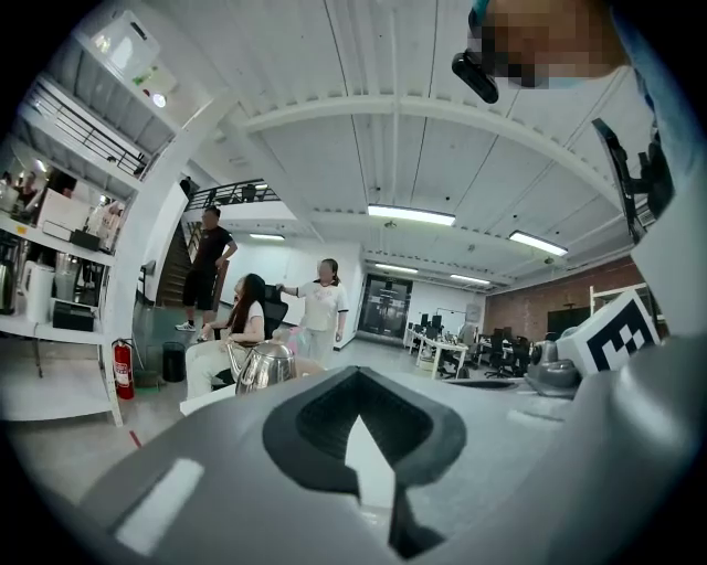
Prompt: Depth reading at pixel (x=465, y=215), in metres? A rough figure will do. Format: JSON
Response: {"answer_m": 2.2}

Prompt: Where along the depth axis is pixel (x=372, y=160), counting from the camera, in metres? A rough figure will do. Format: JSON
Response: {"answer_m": 1.7}

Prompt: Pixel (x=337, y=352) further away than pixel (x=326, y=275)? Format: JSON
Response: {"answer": true}

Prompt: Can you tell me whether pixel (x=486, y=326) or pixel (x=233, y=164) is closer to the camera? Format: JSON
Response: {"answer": "pixel (x=486, y=326)"}

